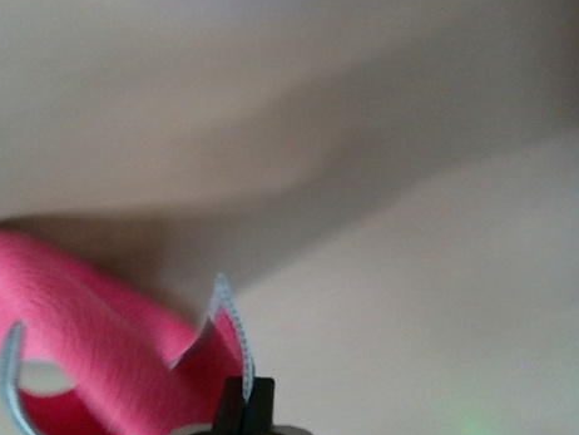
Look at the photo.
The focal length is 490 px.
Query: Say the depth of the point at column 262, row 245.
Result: 25.7 cm
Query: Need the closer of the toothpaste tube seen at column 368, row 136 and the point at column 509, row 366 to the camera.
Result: No toothpaste tube in view
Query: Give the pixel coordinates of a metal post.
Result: Not found
